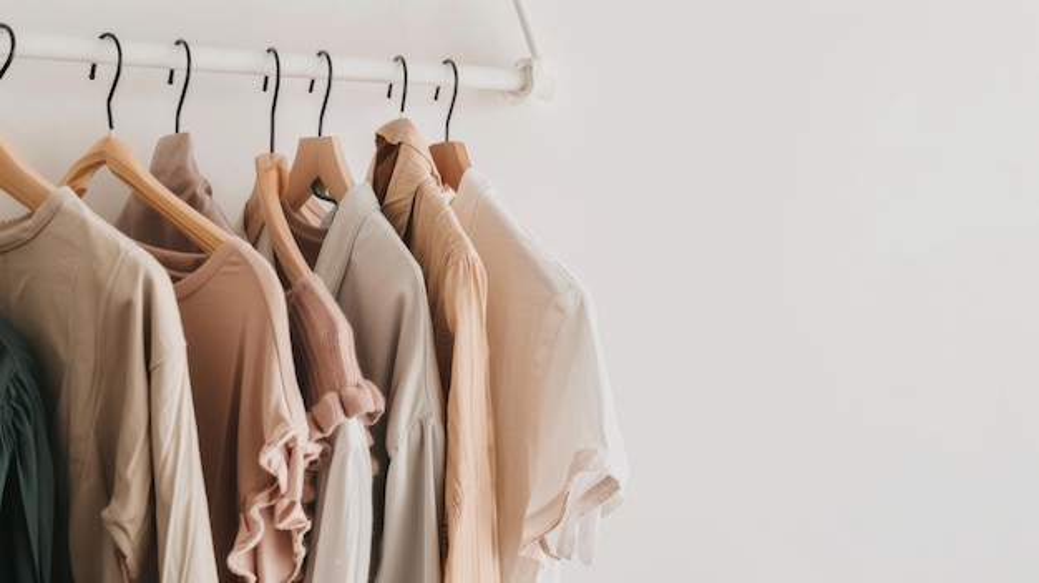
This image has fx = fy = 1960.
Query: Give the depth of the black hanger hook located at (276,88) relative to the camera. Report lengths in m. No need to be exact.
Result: 1.65
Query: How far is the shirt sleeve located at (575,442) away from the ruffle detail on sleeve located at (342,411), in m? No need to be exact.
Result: 0.18
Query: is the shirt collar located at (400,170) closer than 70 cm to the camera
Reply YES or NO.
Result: NO
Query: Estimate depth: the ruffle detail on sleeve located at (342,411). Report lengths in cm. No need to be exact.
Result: 143
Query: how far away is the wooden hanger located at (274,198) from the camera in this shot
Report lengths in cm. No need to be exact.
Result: 159
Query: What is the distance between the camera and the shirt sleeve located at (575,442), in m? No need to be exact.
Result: 1.49
